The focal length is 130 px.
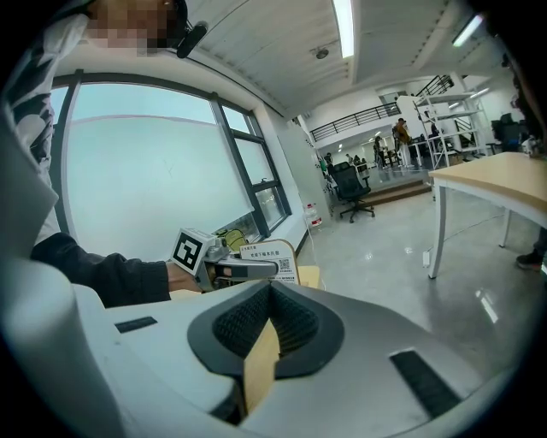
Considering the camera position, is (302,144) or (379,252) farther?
(302,144)

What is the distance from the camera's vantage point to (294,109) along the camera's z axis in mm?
2632

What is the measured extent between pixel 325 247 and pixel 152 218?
183.0cm

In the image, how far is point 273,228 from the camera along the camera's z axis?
1.855m

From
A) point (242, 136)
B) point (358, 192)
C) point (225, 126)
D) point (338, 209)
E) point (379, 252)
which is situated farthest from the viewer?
point (338, 209)

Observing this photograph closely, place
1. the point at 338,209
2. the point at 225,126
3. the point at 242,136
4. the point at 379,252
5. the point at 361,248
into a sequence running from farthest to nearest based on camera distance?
the point at 338,209 > the point at 242,136 > the point at 225,126 > the point at 361,248 > the point at 379,252

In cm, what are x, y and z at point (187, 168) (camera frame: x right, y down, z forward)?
(-76.2, -45.5, 102.7)

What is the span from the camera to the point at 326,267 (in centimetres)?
124.8

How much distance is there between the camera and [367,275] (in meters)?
0.907

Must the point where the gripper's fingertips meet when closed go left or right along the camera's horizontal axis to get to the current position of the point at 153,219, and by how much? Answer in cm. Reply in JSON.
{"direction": "left", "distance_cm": 83.6}

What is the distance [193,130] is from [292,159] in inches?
60.39

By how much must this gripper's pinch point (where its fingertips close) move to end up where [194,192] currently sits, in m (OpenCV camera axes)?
(-0.680, -0.291, 0.951)

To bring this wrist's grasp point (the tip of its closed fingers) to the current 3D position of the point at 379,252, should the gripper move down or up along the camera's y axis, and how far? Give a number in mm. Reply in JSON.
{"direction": "down", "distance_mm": 300}

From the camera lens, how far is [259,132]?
2119 millimetres

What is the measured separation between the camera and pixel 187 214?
97.4 centimetres

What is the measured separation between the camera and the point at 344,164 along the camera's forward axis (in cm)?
233.5

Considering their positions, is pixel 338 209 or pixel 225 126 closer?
pixel 225 126

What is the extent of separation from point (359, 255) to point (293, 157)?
1747mm

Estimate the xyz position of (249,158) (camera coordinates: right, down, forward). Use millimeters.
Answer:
(-305, -893, 1816)

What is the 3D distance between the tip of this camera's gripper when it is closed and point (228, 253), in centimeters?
16.7

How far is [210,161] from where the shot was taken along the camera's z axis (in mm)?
1256

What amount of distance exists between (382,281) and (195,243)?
4.164ft

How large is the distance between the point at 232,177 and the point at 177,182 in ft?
2.159

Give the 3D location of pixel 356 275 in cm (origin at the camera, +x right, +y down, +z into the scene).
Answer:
(77.6, 51.0, 97.8)

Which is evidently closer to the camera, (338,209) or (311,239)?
(311,239)

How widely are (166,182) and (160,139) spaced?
422mm

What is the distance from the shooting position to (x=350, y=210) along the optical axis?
7.015ft
